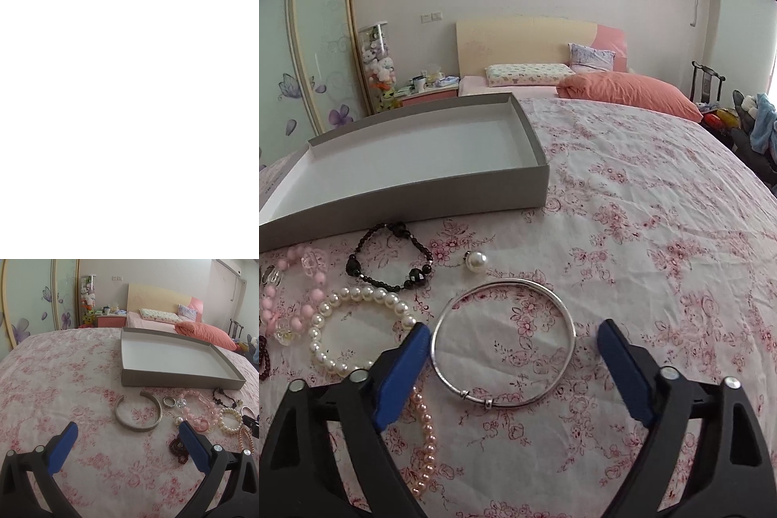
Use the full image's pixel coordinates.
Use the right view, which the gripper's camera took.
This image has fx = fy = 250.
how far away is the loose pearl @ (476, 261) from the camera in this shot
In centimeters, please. 13.5 centimeters.
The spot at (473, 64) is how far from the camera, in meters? 1.517 meters.
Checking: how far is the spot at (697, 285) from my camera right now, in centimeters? 13.2 centimeters.
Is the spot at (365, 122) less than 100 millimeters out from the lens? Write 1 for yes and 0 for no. 0
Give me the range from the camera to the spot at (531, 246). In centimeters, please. 15.3 centimeters.
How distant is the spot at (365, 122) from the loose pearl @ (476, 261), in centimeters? 29.9 centimeters.
